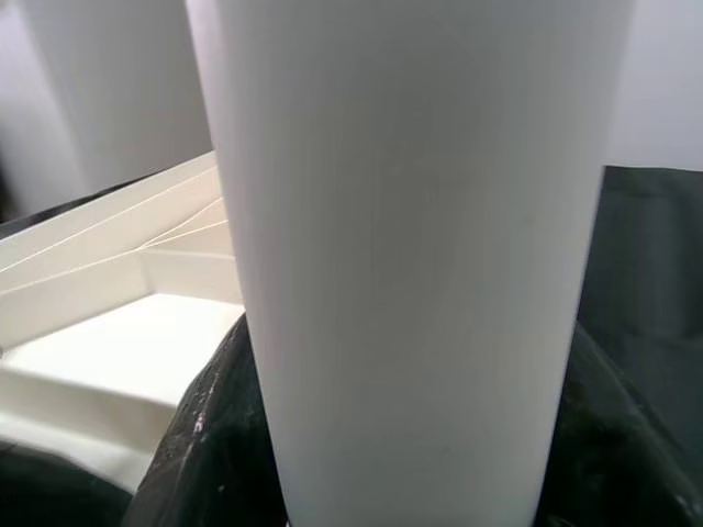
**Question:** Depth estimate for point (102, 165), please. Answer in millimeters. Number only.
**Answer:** 828

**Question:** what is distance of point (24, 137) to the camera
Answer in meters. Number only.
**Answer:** 0.824

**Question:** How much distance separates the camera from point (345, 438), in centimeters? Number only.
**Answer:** 5.6

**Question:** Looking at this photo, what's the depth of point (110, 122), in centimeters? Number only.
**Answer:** 82.3

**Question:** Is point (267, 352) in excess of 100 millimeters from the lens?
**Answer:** No.

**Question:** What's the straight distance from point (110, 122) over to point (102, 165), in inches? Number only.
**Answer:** 3.2

